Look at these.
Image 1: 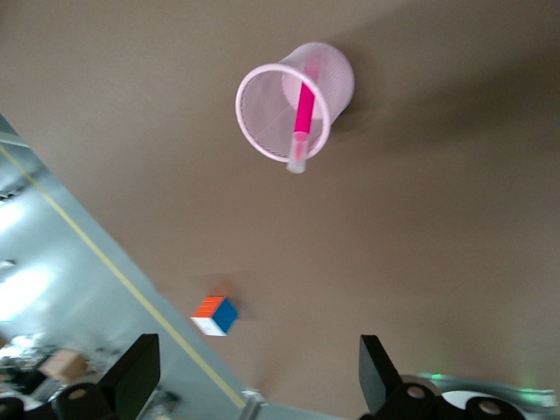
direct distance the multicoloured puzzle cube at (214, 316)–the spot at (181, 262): 5.2 inches.
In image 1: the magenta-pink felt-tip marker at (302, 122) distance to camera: 11.1 inches.
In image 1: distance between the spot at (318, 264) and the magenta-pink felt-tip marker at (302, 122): 12.1 inches.
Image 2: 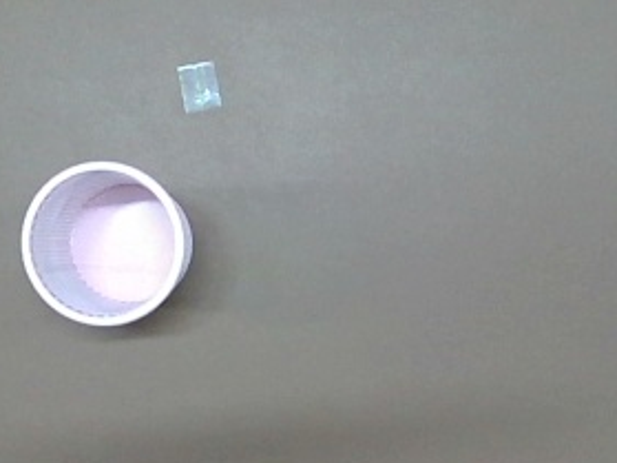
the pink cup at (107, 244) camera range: 21.5 inches.
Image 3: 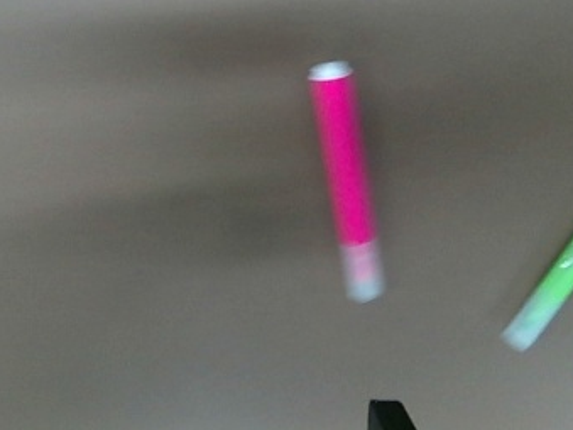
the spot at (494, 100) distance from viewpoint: 13.5 inches.
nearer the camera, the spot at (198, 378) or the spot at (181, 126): The spot at (181, 126).
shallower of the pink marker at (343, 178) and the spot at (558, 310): The pink marker at (343, 178).
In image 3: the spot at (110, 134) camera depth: 12.5 inches.
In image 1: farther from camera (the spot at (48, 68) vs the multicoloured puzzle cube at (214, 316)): The multicoloured puzzle cube at (214, 316).
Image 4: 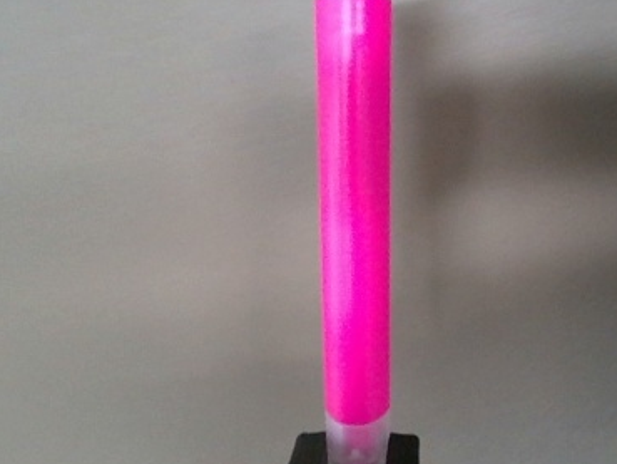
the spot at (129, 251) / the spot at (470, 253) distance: 4.1 inches.
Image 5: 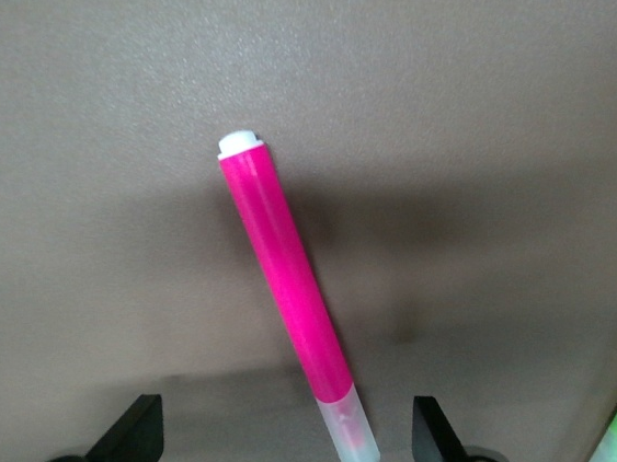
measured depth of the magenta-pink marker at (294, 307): 5.6 inches.
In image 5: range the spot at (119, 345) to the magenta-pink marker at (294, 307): 2.6 inches.
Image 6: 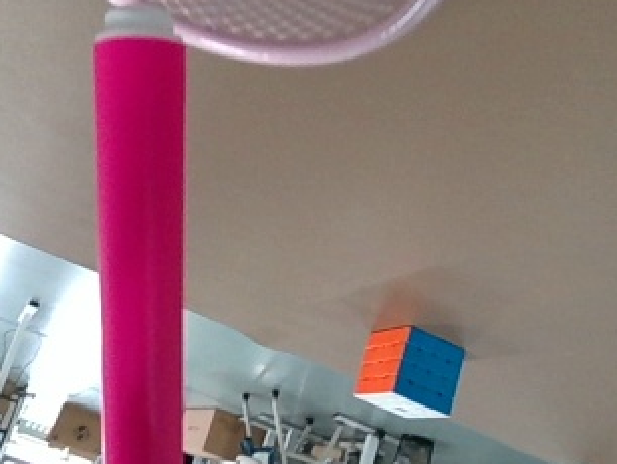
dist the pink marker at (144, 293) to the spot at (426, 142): 11.3 inches.
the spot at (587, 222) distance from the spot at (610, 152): 2.8 inches.
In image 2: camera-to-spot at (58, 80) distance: 21.5 inches.
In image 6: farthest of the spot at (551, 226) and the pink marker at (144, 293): The spot at (551, 226).
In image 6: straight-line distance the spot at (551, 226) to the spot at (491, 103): 4.6 inches.
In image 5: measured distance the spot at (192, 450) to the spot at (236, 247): 3.4 inches.
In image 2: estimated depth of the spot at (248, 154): 21.9 inches.
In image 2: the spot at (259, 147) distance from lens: 21.9 inches.
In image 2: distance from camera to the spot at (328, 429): 22.3 inches.
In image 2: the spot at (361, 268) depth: 22.2 inches.
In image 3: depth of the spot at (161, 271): 14.1 inches.
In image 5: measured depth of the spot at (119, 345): 6.0 inches.
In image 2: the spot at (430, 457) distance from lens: 22.5 inches.
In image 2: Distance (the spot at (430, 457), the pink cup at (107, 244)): 10.1 inches.
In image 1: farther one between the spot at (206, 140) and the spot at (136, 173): The spot at (136, 173).
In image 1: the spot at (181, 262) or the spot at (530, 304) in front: The spot at (530, 304).
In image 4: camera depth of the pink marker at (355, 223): 5.1 inches.
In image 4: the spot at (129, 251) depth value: 8.2 inches.
